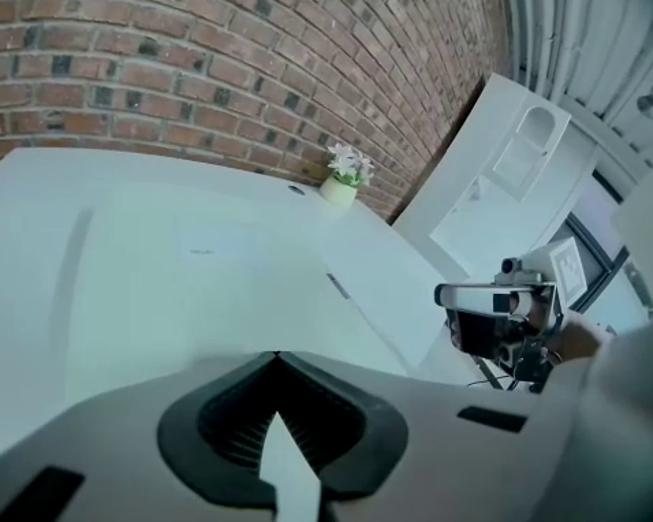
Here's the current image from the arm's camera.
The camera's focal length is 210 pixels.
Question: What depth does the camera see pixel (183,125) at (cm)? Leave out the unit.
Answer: 34.3

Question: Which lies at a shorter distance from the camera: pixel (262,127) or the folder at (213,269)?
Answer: folder at (213,269)

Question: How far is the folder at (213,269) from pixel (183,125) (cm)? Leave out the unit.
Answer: 39.3

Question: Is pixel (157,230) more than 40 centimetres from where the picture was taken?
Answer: No.

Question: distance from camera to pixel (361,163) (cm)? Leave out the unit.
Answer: 65.4

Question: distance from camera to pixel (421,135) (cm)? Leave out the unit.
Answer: 100.3

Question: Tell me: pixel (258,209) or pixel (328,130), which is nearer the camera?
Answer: pixel (258,209)

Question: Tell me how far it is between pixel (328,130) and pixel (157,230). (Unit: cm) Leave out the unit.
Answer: 62.9

